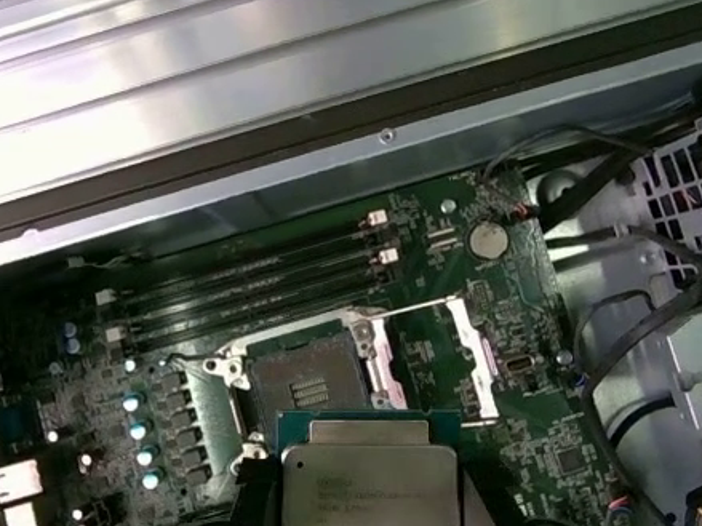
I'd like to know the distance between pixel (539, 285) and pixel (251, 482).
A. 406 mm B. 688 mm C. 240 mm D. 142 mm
C.
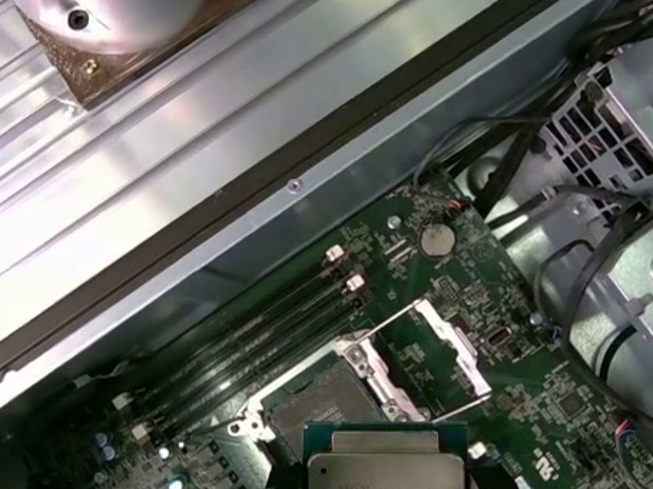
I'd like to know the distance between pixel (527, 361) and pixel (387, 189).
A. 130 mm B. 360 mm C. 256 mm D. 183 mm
A.
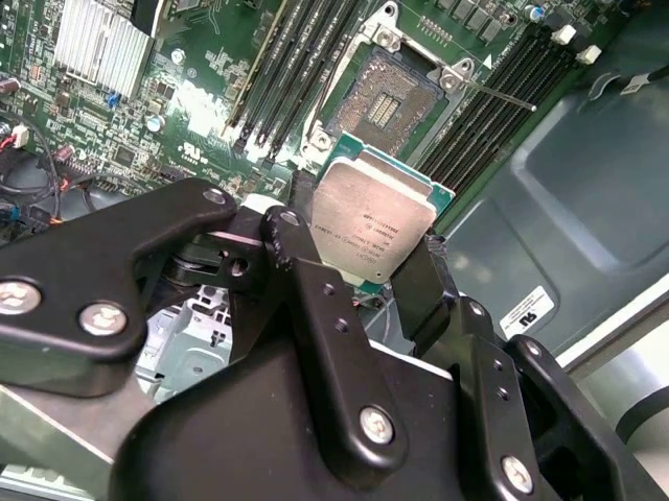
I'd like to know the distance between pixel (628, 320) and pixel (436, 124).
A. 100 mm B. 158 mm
B.
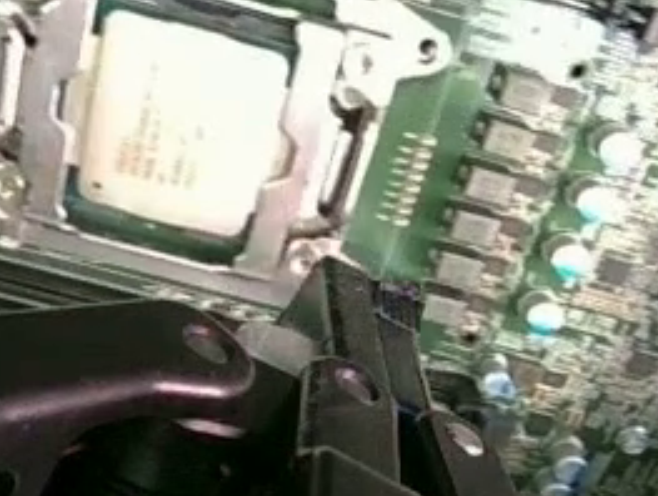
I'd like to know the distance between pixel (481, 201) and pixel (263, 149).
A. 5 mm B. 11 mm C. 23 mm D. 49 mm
D.
